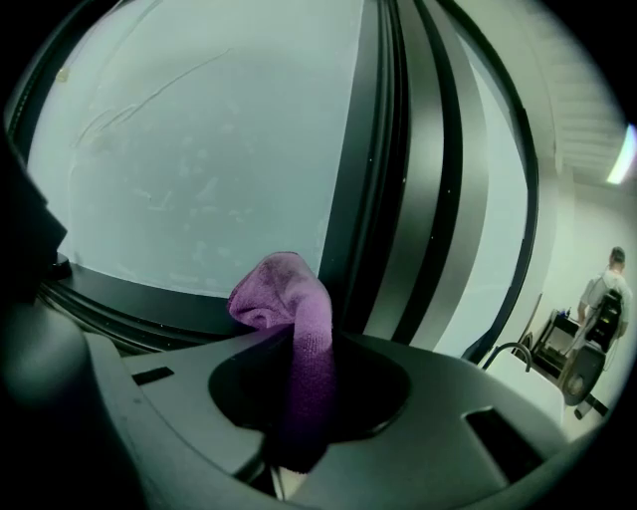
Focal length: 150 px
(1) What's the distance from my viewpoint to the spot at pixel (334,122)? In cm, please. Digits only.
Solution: 13
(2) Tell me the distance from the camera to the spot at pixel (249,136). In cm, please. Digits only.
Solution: 11
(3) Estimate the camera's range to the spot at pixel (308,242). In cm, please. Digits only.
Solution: 15
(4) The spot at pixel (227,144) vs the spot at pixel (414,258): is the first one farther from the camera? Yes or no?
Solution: Yes
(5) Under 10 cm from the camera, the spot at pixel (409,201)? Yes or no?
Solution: Yes
